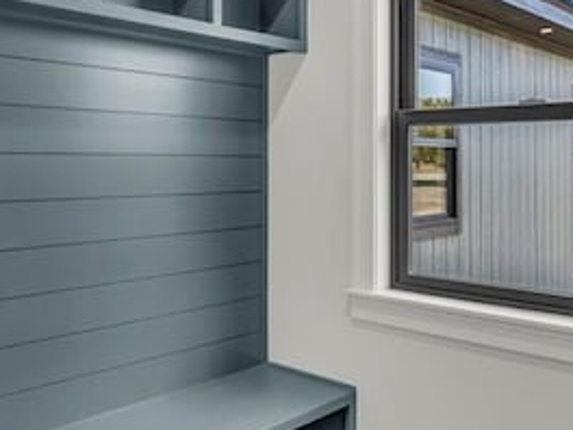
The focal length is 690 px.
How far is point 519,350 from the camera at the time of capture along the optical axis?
2242 mm

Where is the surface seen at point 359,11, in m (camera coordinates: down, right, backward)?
(-0.71, 0.24, -2.43)

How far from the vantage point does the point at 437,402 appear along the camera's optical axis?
242 cm

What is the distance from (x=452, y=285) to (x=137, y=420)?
1.11 m

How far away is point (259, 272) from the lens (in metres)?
2.77

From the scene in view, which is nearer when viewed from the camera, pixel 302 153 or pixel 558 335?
pixel 558 335

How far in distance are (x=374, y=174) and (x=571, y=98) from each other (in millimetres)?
628

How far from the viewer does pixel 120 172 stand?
2.20 m

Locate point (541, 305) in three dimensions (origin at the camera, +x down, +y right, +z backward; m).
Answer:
(0.26, 0.73, -2.28)

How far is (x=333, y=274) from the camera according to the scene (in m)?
2.61

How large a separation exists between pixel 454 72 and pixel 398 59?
0.62 ft

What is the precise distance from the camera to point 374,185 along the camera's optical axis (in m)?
2.48

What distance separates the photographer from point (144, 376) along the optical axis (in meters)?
2.32

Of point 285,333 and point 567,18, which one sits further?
point 285,333

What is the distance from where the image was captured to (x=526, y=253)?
2383mm

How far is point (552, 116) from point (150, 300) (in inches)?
53.8

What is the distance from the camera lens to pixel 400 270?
8.35 feet

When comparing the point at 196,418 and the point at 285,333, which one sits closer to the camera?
the point at 196,418

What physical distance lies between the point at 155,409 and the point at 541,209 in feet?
4.51

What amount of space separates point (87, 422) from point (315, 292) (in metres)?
0.96

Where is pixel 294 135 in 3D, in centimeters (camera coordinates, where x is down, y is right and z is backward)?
(-30, 2, -266)
